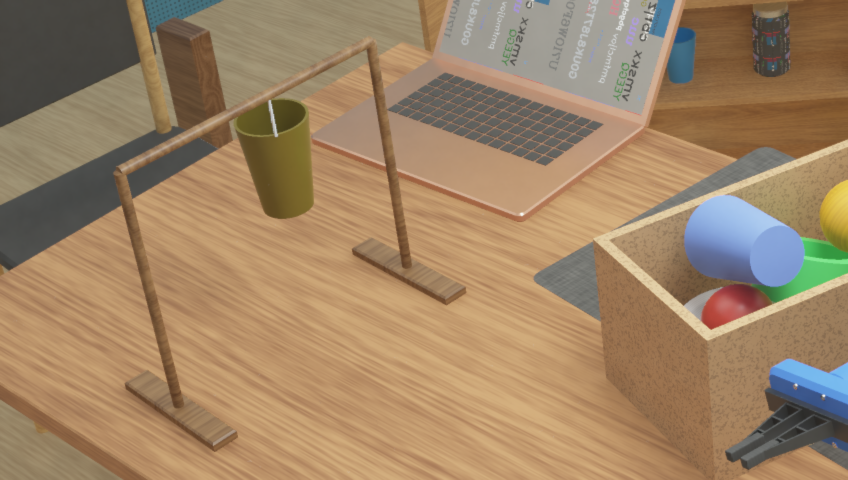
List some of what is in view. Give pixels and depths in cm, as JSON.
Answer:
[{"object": "laptop", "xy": [518, 99], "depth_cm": 237.4}]

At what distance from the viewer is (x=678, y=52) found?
3701 mm

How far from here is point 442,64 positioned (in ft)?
8.13

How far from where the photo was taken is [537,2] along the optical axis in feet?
7.86

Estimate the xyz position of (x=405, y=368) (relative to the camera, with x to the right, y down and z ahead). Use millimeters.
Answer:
(-19, 134, 1956)

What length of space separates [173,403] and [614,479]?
1.535 ft

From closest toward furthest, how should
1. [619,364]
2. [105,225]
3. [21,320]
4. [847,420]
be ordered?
[847,420], [619,364], [21,320], [105,225]

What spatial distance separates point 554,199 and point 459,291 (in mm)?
212

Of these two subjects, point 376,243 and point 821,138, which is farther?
point 821,138

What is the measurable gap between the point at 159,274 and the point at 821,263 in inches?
30.86

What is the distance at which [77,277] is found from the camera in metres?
2.18

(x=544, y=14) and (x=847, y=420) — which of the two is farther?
(x=544, y=14)

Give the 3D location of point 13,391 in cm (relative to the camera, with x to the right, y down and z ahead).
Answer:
(-44.0, 16.2, 201.3)

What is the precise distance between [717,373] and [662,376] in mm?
100

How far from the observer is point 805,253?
73.65 inches

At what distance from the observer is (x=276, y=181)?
193.3cm

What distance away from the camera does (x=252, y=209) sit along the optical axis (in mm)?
2259

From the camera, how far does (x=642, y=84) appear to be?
2.29 meters
